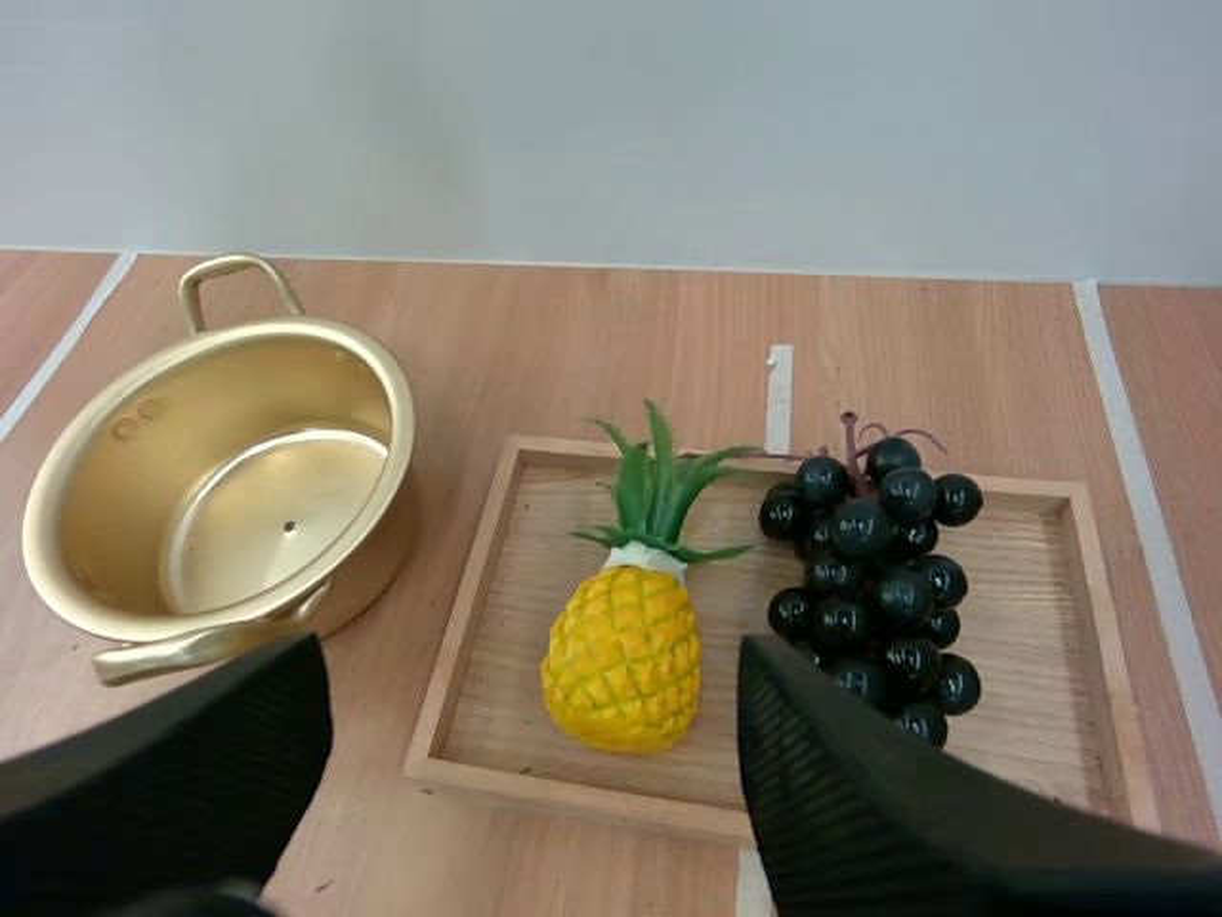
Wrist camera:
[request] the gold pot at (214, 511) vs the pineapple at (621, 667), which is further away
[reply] gold pot
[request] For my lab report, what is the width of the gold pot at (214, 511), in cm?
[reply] 15.7
